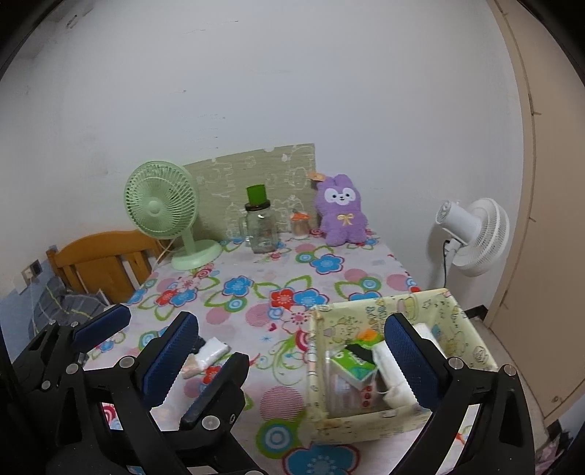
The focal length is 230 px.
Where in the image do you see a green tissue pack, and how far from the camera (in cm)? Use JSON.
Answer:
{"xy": [357, 365], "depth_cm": 22.4}

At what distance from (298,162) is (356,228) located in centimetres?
27.2

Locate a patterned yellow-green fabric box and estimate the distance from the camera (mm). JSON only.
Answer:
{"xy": [384, 303], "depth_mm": 263}

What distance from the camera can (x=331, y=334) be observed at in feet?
0.938

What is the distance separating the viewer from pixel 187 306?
1.490ft

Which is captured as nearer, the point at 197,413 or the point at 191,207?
the point at 197,413

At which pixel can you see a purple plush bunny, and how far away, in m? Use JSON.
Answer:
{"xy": [344, 214], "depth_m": 0.606}

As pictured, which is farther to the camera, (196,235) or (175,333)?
(196,235)

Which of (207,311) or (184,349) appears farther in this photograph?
(207,311)

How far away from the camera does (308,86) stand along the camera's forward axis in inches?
21.73

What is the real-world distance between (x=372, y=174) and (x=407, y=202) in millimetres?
178

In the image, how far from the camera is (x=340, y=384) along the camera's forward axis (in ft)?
0.765

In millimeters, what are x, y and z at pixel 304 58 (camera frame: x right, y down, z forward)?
(41, -591, 505)

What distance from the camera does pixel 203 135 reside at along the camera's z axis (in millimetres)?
612

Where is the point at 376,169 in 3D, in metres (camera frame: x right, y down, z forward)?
(0.284, -0.268, 0.673)

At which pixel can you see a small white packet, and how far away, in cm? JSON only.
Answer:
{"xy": [212, 349], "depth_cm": 32.3}

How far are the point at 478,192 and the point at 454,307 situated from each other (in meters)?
0.823

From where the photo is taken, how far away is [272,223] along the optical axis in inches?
24.36

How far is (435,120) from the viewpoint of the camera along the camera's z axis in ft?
1.900

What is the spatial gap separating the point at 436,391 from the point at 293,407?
0.243 m

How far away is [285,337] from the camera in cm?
35.6
